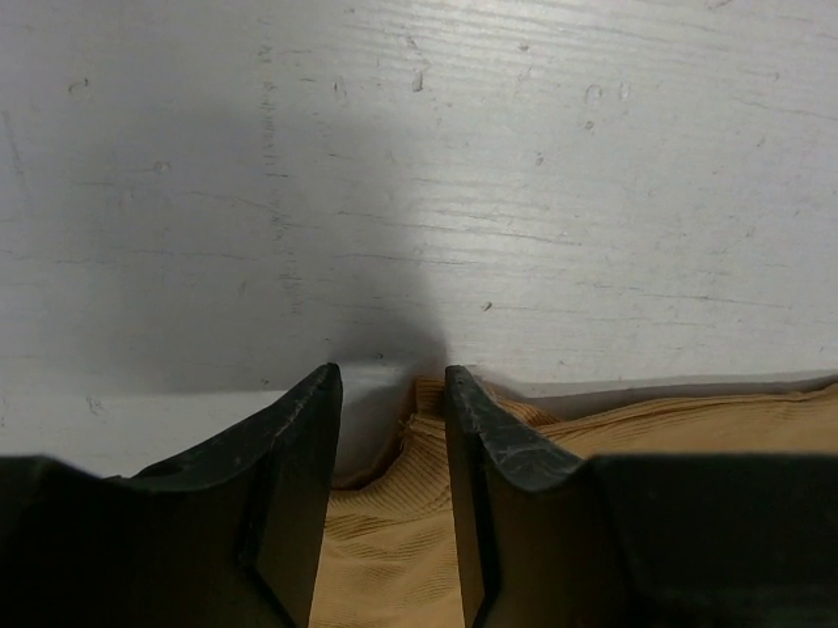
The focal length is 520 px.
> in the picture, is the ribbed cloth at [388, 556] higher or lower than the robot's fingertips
lower
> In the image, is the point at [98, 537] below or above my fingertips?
below
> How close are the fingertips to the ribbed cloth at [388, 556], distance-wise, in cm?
8.8 cm
